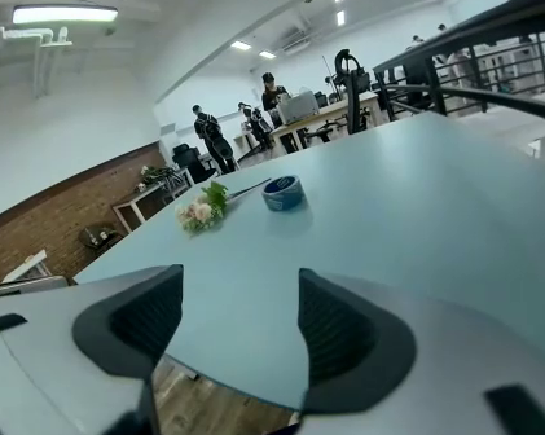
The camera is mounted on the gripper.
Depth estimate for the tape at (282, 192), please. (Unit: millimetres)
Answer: 402 mm
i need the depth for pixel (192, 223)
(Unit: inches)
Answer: 18.9 in
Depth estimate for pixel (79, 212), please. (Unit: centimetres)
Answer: 199.0 cm
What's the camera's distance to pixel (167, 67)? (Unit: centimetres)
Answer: 230.3 cm
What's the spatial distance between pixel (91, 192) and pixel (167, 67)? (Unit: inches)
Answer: 93.2 in
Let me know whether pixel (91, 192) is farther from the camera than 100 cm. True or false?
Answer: True
